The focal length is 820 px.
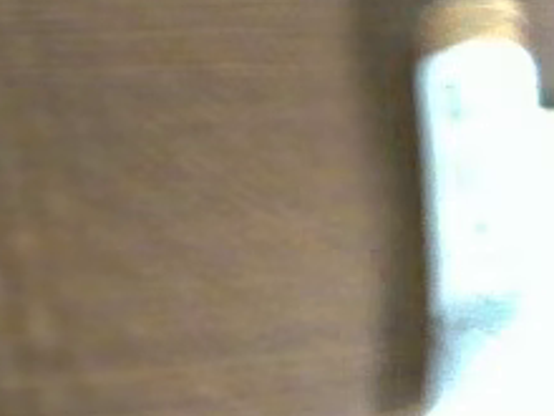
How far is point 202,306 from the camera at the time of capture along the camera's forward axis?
403mm

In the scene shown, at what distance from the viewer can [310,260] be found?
41.6 cm

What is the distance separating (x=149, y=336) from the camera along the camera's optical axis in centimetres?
39.6

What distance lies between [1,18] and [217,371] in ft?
0.700

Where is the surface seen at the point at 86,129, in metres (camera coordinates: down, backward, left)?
(-0.040, -0.410, 0.098)

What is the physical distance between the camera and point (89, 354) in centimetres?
38.9

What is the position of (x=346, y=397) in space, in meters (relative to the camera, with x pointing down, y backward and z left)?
(0.092, -0.406, -0.032)

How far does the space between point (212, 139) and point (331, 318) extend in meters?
0.107

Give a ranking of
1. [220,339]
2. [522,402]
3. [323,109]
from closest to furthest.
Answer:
[522,402], [220,339], [323,109]

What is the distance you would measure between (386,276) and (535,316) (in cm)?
7.3

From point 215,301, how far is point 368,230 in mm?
85

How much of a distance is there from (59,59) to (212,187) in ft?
0.342

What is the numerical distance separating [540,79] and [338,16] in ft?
0.358

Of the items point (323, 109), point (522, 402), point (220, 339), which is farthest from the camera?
point (323, 109)

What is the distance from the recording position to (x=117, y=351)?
39.2 centimetres

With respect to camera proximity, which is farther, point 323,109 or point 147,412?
point 323,109

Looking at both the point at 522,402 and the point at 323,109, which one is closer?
the point at 522,402

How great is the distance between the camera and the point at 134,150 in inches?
16.23

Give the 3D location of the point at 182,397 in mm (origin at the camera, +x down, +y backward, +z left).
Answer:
(92, -393, 47)

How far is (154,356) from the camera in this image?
1.295 feet

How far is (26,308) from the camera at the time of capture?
389mm

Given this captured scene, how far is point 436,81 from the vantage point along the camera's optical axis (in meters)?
0.405

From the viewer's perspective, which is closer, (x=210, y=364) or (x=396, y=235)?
(x=210, y=364)
